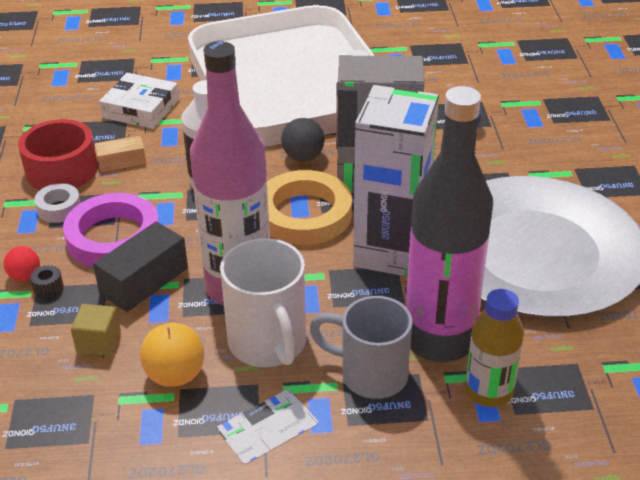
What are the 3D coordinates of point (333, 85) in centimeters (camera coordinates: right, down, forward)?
(1.9, -22.2, 145.4)

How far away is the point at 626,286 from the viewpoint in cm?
111.2

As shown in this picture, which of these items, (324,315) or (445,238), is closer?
(445,238)

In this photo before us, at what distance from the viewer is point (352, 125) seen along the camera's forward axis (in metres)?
1.201

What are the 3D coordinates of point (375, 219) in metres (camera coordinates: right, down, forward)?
(0.061, -0.022, 1.109)

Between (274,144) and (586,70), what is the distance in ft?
1.598

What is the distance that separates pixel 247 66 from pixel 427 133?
1.731 feet

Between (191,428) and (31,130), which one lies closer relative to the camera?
(191,428)

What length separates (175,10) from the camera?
5.367 ft

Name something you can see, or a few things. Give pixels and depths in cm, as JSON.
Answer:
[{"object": "gear", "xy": [47, 281], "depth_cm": 111.9}, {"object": "bottle", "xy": [495, 350], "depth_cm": 95.2}]

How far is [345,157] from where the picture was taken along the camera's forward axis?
123.2 cm

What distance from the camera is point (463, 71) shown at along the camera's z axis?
58.49 inches

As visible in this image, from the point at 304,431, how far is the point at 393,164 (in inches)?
11.38

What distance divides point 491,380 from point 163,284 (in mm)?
388

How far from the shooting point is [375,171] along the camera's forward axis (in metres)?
1.067

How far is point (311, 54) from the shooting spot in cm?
152.1

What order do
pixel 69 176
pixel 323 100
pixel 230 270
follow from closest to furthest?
pixel 230 270, pixel 69 176, pixel 323 100

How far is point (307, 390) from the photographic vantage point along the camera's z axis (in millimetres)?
1024
